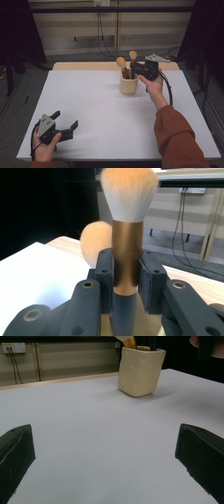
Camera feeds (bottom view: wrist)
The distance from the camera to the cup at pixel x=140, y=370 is 34.0 centimetres.
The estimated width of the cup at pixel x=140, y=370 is 9.6 centimetres.
